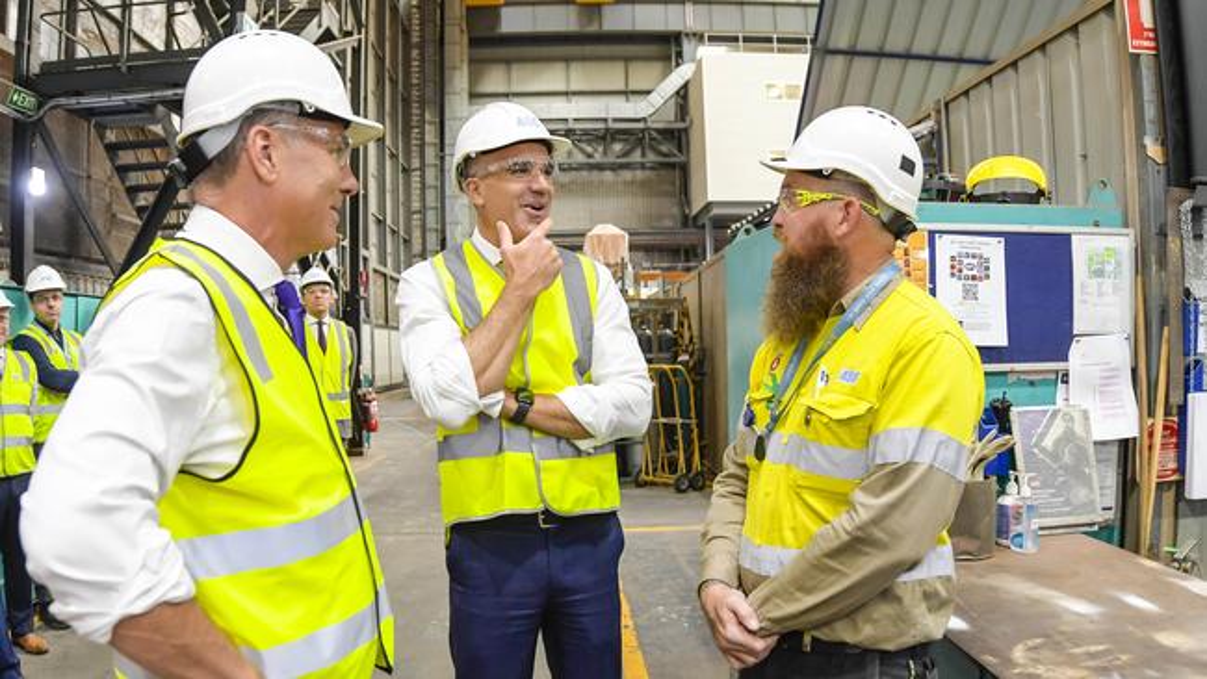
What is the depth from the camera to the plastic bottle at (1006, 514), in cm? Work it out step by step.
Edge pixels: (1011, 472), (1007, 546)
Physical size across the view ≈ 28.2 cm
Apparent size = √((1011 - 1007)² + (546 - 472)²) = 74 px
Focal length ≈ 700 px
Distance from the camera = focal length · physical size / apparent size = 700 · 28.2 / 74 = 266.8 cm
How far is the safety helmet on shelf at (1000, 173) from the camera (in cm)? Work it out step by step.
Edge pixels: (965, 177), (1048, 181)
Physical size across the view ≈ 39.5 cm
Apparent size = √((1048 - 965)² + (181 - 177)²) = 83 px
Distance from the camera = focal length · physical size / apparent size = 700 · 39.5 / 83 = 333.1 cm
